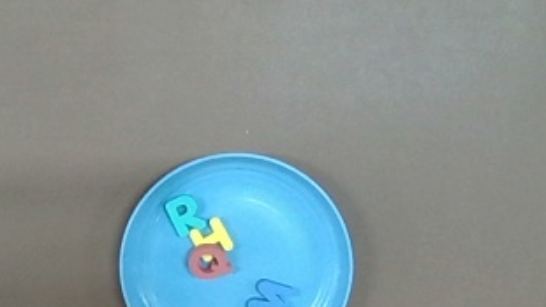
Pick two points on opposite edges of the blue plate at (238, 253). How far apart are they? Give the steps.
Actual size ~ 19.8 cm
Edges: (120, 266), (353, 266)
Size in pixels = 353 - 120 = 233 px
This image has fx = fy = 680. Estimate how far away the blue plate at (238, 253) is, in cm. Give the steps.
Depth = focal length * actual size / size in pixels = 680 * 19.8 / 233 = 57.8 cm
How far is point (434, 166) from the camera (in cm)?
57.2
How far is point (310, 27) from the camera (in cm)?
55.7
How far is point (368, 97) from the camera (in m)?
0.565
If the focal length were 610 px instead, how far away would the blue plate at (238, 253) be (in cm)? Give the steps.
Depth = focal length * actual size / size in pixels = 610 * 19.8 / 233 = 51.8 cm
